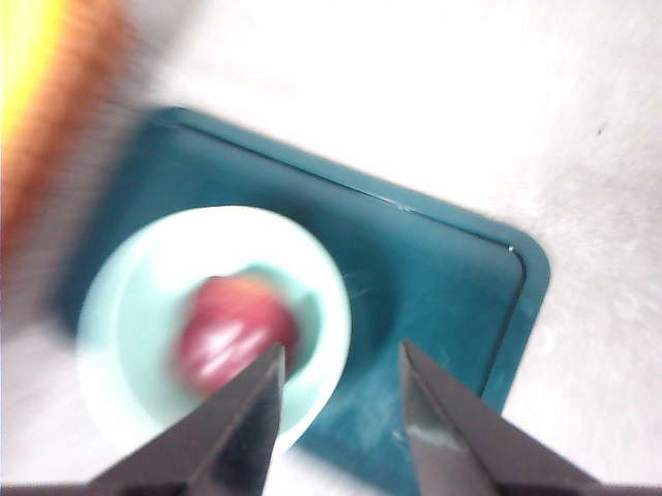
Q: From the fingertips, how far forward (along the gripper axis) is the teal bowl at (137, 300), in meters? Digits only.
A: 0.109
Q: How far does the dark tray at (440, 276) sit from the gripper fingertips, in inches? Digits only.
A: 5.8
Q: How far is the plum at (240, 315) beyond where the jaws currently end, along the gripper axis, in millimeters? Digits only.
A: 98
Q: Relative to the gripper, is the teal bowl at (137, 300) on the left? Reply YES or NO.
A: YES
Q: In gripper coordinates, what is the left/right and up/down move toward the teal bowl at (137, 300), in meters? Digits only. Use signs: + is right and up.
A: [-0.104, -0.040]
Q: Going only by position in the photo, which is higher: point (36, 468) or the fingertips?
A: the fingertips
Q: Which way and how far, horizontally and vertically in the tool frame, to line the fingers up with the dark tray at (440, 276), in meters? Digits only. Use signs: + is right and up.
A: [0.055, -0.037]
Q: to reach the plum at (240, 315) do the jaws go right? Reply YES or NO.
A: NO
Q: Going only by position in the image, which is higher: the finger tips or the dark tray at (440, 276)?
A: the dark tray at (440, 276)
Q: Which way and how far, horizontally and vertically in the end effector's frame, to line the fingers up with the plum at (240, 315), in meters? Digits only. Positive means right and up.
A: [-0.049, -0.043]
